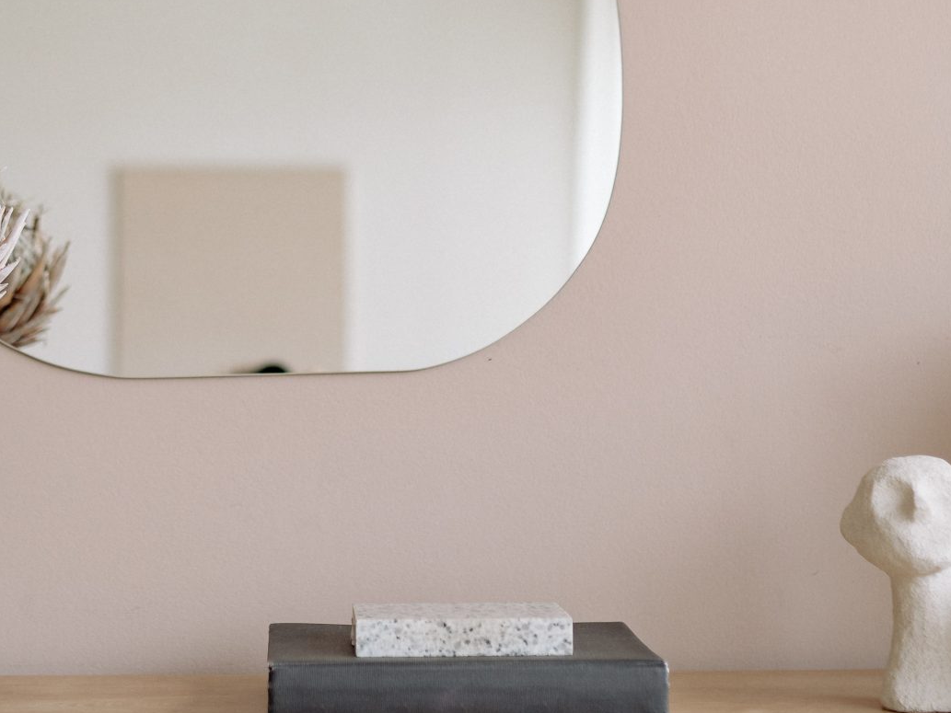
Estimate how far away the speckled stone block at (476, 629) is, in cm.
140.2
